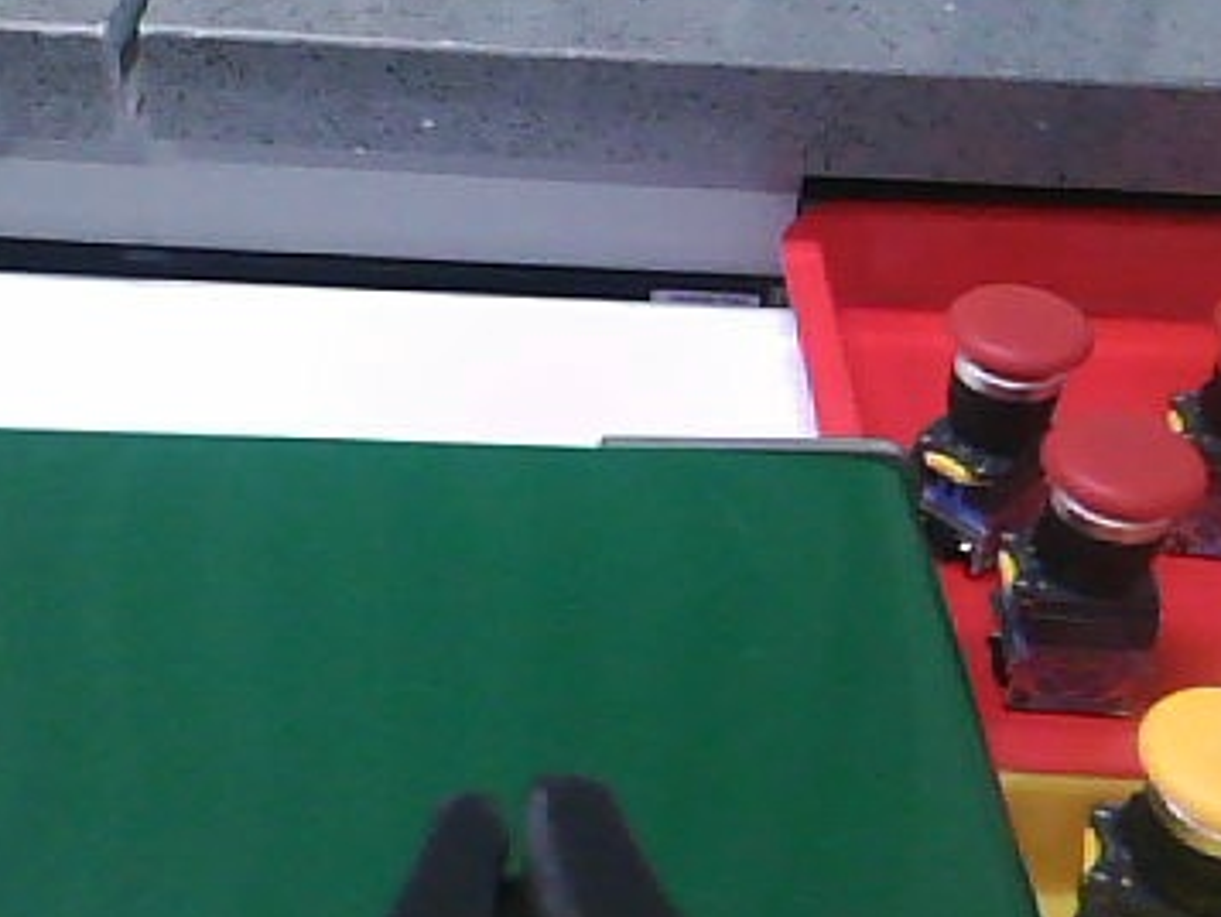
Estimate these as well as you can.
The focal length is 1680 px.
**Question:** need width of the red button at pixel (1017, 330)
1) 2.1 centimetres
2) 0.8 centimetres
3) 1.3 centimetres
4) 3.5 centimetres
**Answer:** 4) 3.5 centimetres

**Question:** How far does the camera sit from the red button at pixel (1017, 330)?
1) 20.4 centimetres
2) 44.6 centimetres
**Answer:** 2) 44.6 centimetres

